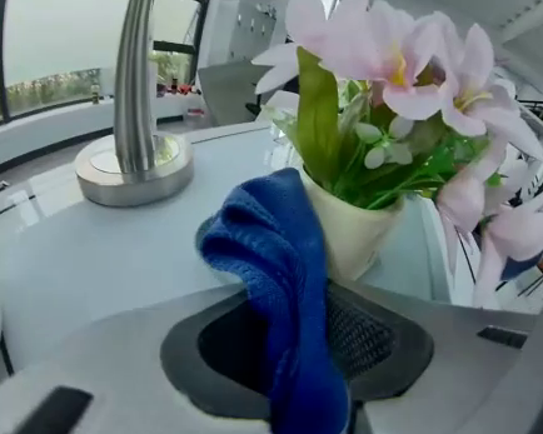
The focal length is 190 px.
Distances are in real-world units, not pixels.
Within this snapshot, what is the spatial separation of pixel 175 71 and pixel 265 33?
1.44 metres

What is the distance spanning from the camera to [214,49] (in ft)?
6.23

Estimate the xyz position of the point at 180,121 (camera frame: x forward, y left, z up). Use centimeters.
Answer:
(222.7, 123.9, 122.4)

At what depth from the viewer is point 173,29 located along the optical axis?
160.1 cm

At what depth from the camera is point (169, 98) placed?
1907 millimetres

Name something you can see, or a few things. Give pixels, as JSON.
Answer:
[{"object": "blue cloth", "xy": [282, 297]}]

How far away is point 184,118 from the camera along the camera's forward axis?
7.157ft

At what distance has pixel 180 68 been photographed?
2.08m

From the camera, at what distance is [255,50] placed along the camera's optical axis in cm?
212.9

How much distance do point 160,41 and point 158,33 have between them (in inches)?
4.65

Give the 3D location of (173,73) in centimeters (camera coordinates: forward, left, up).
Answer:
(205.4, 143.3, 193.2)

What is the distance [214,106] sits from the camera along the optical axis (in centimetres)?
180.8

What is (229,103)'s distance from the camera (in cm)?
194.3
